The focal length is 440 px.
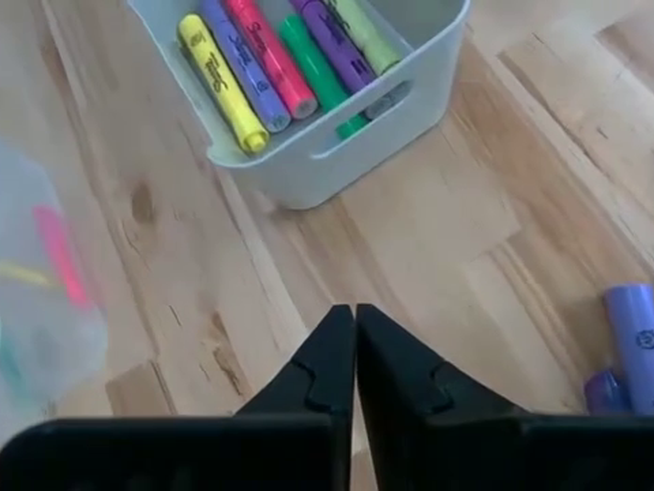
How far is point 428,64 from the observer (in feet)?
0.65

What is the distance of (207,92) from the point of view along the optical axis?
292mm

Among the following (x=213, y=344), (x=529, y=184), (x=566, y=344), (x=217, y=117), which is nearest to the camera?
(x=566, y=344)

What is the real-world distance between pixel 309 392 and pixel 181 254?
0.24 metres

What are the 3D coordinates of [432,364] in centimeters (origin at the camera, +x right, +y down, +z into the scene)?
(1.7, 2.0, 7.3)

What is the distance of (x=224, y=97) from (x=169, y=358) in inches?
6.58

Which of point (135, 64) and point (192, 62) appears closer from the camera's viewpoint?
point (192, 62)

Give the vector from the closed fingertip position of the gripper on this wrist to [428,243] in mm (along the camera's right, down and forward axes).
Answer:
(48, -20, 135)

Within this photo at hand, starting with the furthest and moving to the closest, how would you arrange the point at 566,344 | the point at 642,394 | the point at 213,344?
the point at 213,344 → the point at 566,344 → the point at 642,394

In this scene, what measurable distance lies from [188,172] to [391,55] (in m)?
0.15

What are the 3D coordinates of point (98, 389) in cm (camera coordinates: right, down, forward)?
(-14.5, 9.1, 27.3)

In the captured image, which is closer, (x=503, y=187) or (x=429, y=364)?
(x=429, y=364)

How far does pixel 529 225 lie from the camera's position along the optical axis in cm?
23.4

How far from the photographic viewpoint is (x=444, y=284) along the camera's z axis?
0.24m

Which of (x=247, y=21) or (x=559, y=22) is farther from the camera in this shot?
(x=247, y=21)

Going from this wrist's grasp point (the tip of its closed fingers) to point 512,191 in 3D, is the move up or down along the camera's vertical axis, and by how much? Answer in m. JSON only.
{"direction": "up", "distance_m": 0.048}

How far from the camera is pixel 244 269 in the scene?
0.884 ft

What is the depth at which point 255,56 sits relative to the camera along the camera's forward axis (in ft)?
0.95

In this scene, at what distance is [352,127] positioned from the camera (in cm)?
23.1

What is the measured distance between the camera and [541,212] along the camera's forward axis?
0.23m

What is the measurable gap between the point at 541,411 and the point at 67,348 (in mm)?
282

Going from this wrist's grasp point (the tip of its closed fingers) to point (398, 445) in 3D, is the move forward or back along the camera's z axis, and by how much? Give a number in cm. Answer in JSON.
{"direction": "back", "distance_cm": 4.1}

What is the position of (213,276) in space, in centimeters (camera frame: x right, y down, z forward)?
(-7.1, 1.9, 27.4)

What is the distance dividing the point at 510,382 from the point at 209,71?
25.8cm

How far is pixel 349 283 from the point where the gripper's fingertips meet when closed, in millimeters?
141

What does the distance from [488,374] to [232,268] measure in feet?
0.51

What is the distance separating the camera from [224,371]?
0.26 m
